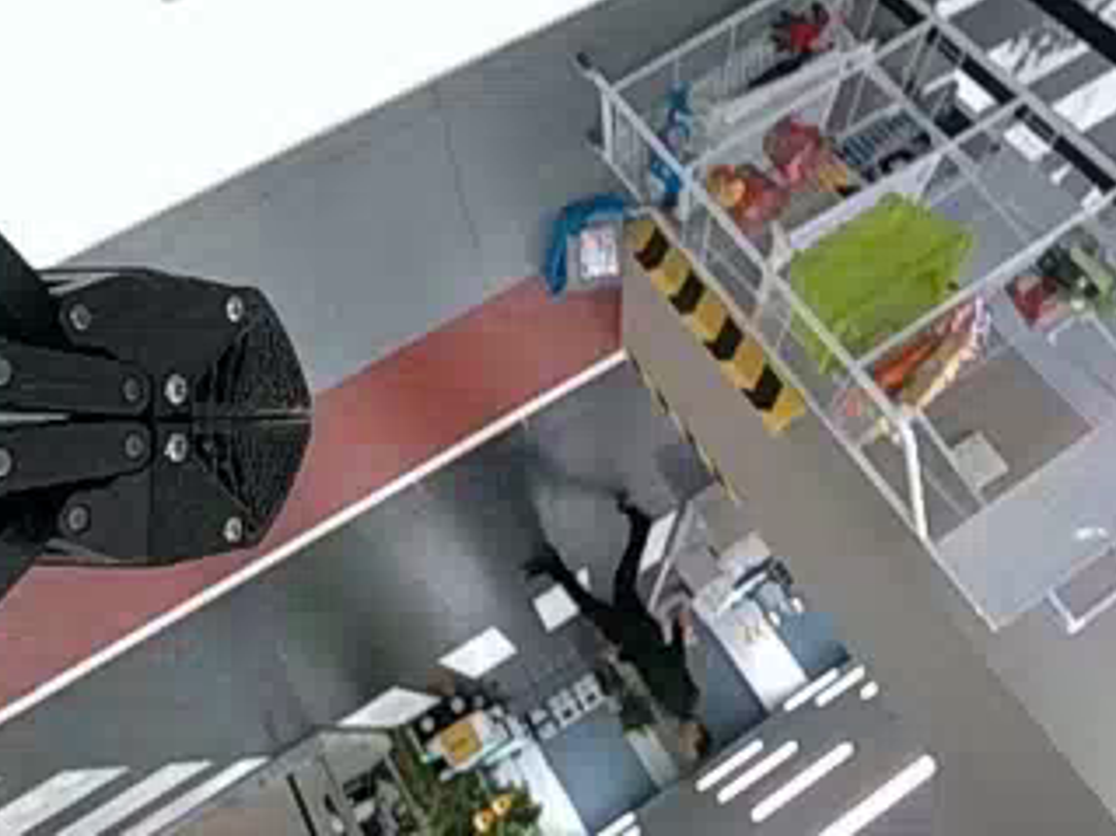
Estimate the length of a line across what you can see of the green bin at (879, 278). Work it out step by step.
True size ≈ 33.5 cm
Opposite edges: (817, 311), (956, 224)
Apparent size = √((956 − 817)² + (311 − 224)²) = 164 px
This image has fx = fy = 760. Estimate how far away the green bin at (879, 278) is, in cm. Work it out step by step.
Depth = focal length × true size ÷ apparent size = 760 × 33.5 ÷ 164 = 155.2 cm
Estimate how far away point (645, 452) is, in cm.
476.4
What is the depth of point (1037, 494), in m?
1.549
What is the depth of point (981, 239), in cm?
204.8
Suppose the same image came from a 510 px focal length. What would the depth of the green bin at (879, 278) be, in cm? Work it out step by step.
Depth = focal length × true size ÷ apparent size = 510 × 33.5 ÷ 164 = 104.2 cm
